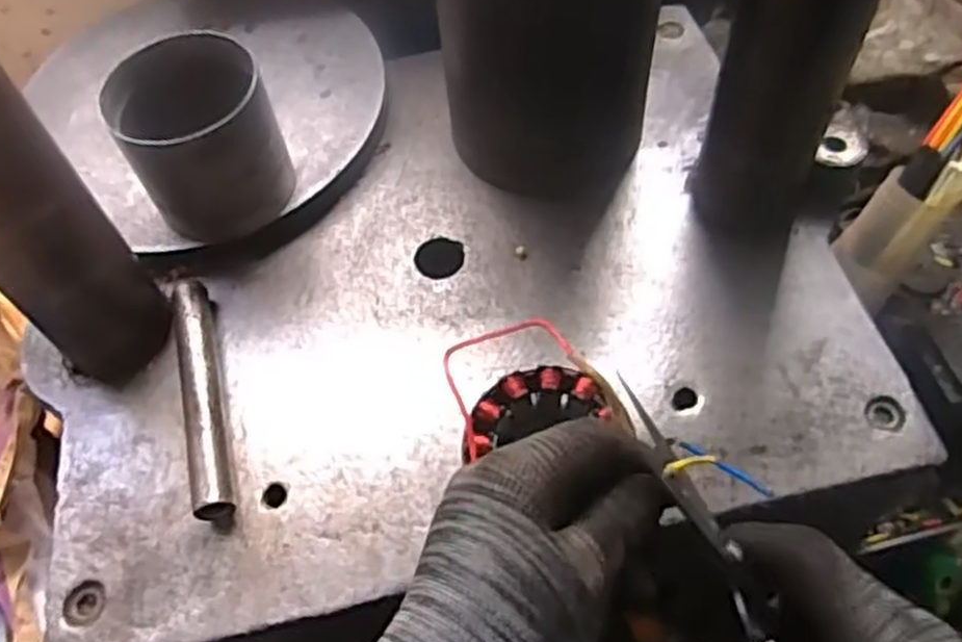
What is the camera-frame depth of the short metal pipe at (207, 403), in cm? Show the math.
Opposite edges: (191, 278), (216, 527)
Actual size across the line of sight ≈ 14.0 cm
Size in the image = √((216 − 191)² + (527 − 278)²) = 250 px
Focal length ≈ 810 px
Distance = focal length × actual size ÷ size in the image = 810 × 14.0 ÷ 250 = 45.4 cm
